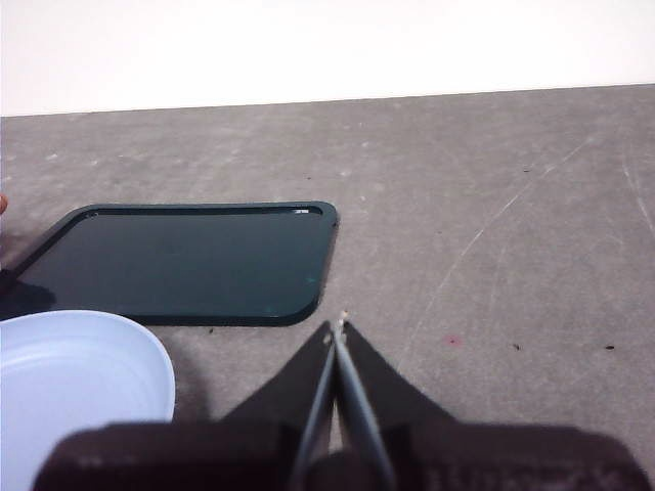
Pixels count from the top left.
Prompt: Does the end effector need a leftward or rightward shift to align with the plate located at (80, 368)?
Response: left

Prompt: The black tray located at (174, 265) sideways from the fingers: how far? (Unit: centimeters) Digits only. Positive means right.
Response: -13.1

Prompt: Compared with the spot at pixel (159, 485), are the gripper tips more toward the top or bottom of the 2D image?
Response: top

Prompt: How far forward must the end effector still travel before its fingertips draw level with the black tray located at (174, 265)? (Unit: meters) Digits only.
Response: 0.238

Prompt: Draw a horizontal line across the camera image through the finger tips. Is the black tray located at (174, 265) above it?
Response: yes

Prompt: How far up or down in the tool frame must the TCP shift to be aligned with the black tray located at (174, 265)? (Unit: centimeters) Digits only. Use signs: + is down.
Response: 7.9

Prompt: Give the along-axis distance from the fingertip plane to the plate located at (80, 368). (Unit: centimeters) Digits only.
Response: 14.3

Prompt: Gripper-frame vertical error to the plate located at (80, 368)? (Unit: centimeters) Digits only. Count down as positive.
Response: 10.9

